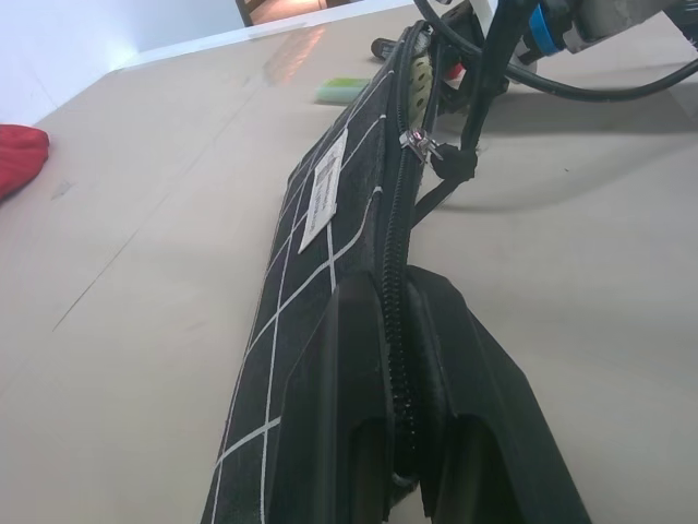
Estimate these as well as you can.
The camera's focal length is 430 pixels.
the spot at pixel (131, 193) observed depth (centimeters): 38.9
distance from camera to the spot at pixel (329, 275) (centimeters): 12.3
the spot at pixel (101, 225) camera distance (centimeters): 35.9
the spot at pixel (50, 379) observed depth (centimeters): 23.7
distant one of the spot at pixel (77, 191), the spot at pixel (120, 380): spot at pixel (77, 191)
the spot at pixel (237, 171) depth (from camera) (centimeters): 35.8
